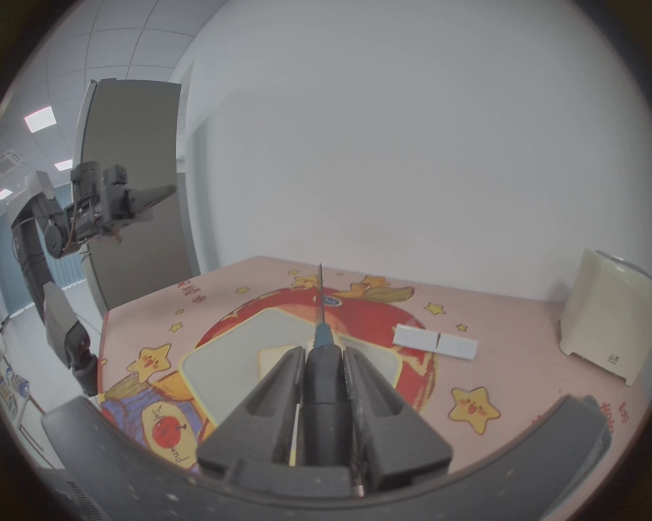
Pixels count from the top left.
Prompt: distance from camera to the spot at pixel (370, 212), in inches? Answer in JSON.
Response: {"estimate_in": 17}

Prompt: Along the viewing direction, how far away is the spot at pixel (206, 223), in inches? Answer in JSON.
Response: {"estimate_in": 37}

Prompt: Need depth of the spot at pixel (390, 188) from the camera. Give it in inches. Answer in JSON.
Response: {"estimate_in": 15}

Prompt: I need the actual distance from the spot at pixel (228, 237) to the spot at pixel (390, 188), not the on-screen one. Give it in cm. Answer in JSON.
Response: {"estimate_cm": 79}

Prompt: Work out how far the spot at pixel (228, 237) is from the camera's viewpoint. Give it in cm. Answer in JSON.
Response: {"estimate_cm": 83}

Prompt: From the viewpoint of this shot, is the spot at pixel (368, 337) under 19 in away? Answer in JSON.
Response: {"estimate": true}

